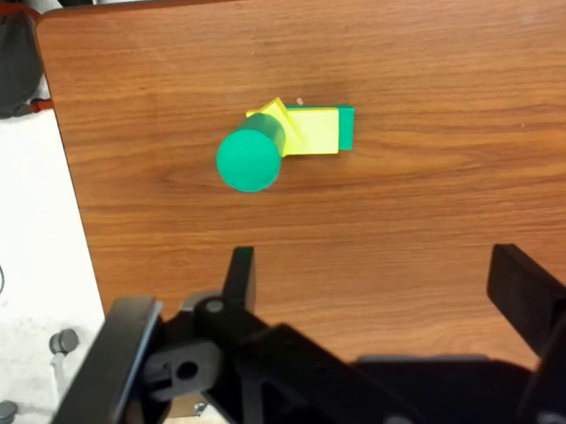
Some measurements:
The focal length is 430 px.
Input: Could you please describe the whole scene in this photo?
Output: A wooden surface with a reddish-brown grain fills most of the view, with a small cluster of green and yellow block-like pieces on it, including a green cylinder. Dark gripper parts show along the bottom and right edges. To the left of the wood there is a white surface with a few dark and grey items at the edge of the view.
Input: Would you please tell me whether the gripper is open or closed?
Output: The gripper is open.
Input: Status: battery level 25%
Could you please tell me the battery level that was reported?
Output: The reported battery level is 25%.
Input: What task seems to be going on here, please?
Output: Stacking or picking up coloured blocks.
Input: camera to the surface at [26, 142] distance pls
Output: 48.7 inches
